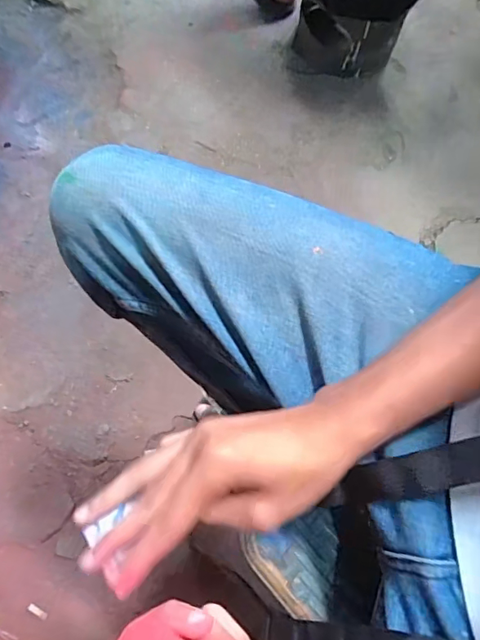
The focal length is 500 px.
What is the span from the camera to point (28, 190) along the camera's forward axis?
107.6 cm

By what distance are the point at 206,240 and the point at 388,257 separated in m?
0.12

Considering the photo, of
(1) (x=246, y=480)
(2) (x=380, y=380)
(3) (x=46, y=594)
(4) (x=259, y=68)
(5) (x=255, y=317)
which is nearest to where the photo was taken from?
(1) (x=246, y=480)

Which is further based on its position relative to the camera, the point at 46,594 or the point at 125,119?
the point at 125,119

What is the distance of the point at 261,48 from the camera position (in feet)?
4.08

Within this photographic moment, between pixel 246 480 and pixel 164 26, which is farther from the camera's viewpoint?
pixel 164 26

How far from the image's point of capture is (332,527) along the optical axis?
409mm

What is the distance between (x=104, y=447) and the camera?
0.91m

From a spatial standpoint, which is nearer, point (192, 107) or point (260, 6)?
point (192, 107)

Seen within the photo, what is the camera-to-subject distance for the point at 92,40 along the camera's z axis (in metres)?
1.26

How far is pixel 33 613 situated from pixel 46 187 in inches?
32.57

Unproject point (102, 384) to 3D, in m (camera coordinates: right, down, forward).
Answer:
(-0.266, 0.123, 0.949)

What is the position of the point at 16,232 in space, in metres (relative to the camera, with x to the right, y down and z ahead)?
(-0.472, -0.185, 1.033)

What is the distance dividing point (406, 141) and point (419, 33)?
1.153ft

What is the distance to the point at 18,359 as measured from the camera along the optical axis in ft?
3.13

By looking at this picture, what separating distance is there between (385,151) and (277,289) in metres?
0.96

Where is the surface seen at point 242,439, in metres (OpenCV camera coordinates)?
(0.001, 0.064, 0.268)

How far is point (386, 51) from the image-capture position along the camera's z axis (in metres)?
1.22

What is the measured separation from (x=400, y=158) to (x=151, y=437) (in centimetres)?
83.5

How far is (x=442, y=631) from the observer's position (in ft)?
0.94

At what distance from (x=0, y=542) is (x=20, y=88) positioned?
1.02 meters

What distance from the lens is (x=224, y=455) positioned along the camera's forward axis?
262 mm

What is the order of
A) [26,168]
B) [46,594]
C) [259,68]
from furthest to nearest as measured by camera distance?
[259,68] → [26,168] → [46,594]
